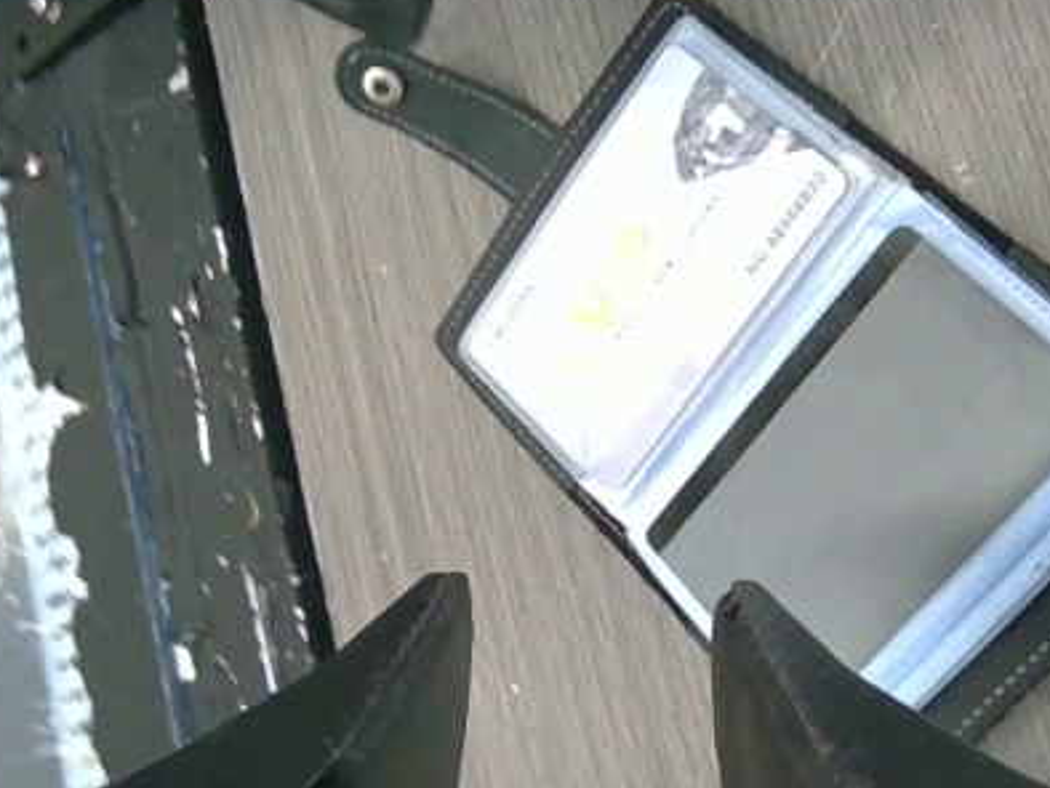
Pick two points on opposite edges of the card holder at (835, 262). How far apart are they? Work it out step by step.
Physical span ≈ 10.2 cm
Edges: (594, 522), (890, 148)
Span in the image = sqrt((890 - 594)^2 + (522 - 148)^2) = 477 px
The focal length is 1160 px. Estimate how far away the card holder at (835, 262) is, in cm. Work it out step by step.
Distance = focal length * physical span / span in the image = 1160 * 10.2 / 477 = 24.8 cm
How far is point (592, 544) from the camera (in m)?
0.270
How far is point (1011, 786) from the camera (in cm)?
8.0
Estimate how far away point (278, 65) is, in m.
0.329
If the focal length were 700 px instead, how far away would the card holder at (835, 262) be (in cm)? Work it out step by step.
Distance = focal length * physical span / span in the image = 700 * 10.2 / 477 = 15.0 cm
